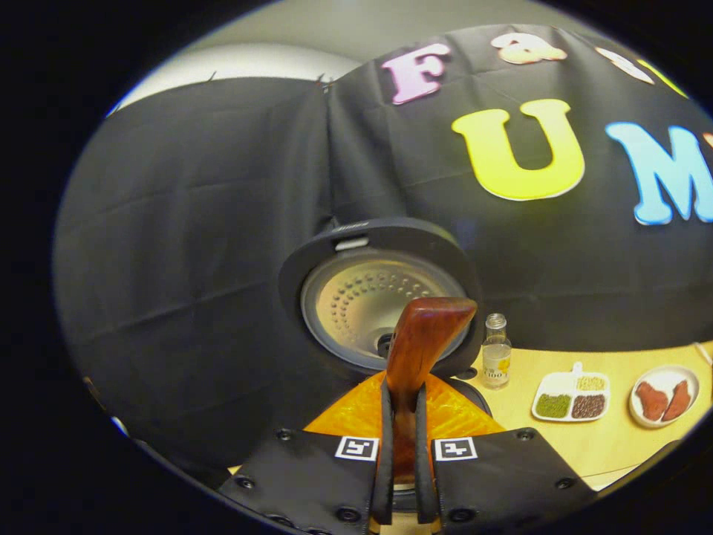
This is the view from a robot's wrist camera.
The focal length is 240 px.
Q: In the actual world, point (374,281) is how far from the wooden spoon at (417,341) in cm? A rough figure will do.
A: 15cm.
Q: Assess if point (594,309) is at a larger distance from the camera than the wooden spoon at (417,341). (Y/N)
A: Y.
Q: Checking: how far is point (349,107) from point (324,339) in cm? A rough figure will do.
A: 104cm.
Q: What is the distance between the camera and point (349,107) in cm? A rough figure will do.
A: 81cm.
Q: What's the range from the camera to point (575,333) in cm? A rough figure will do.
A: 40cm.
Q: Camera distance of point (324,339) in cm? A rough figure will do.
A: 31cm.
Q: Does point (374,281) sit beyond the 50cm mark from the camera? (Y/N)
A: N.
